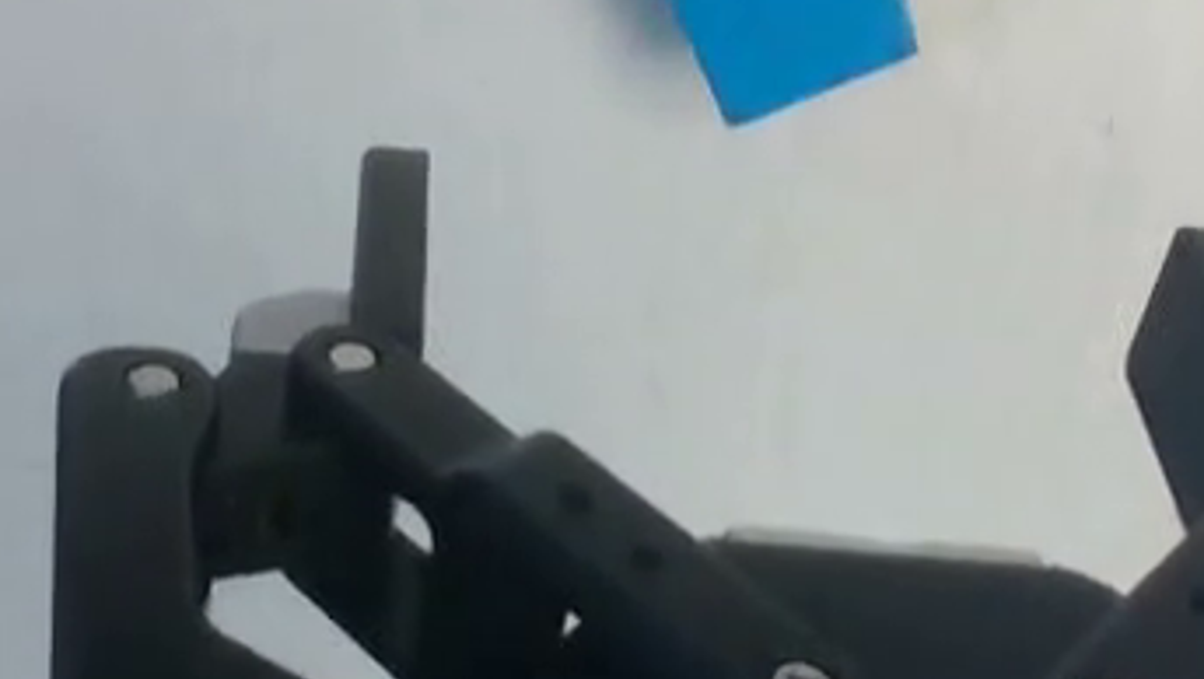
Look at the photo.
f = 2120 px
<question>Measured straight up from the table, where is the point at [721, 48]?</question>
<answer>53 millimetres</answer>
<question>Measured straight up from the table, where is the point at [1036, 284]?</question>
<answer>0 millimetres</answer>
